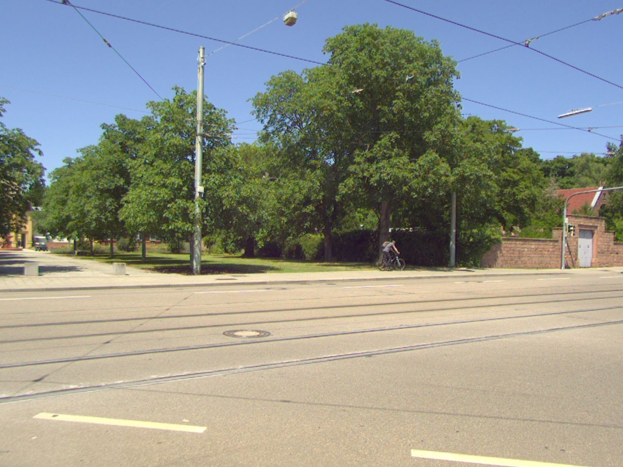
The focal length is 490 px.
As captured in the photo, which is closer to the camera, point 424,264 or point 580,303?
point 580,303

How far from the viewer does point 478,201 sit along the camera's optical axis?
119ft

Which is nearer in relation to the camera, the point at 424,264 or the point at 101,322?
the point at 101,322

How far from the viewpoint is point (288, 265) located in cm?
2473

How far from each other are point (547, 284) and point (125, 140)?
24.3 meters

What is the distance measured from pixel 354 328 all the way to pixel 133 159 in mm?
19041

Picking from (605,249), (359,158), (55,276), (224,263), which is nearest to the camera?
(55,276)

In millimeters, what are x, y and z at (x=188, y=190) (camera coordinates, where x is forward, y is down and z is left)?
(23726, -2034, 6051)

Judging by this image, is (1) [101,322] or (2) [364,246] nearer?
(1) [101,322]

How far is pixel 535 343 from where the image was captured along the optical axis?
23.7ft

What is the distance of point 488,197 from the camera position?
3584cm

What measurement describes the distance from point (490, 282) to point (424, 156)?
9979 millimetres

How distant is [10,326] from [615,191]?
84659 mm

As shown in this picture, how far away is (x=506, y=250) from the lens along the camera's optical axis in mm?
34251

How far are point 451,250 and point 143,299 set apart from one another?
84.7ft

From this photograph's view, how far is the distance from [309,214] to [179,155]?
14.0 m

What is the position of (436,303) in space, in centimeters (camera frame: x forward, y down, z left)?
(1189, 160, -295)

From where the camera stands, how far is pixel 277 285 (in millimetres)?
14668

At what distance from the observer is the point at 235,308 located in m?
9.92

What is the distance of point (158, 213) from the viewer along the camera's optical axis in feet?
74.0

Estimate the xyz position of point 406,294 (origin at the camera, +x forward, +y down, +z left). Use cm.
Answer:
(1364, 161, -257)

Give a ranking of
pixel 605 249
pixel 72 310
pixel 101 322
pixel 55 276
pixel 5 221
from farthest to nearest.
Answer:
pixel 605 249 > pixel 5 221 > pixel 55 276 > pixel 72 310 > pixel 101 322

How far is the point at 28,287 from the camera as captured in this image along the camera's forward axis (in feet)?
39.6
